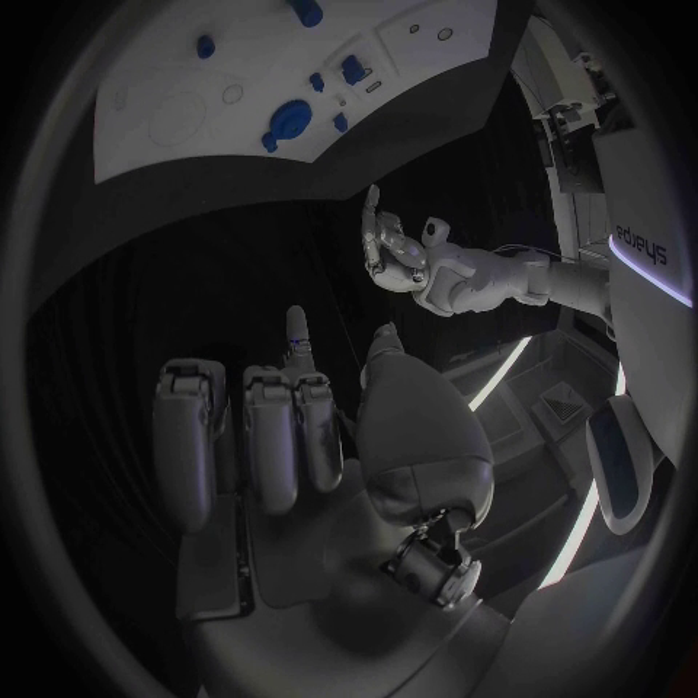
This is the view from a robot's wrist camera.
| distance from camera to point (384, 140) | 38.3 cm |
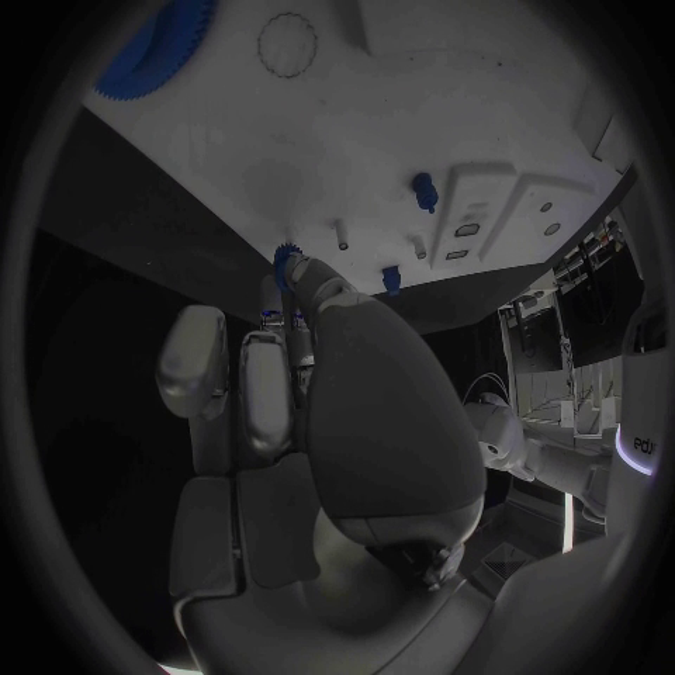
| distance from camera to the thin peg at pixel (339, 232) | 13.6 cm |
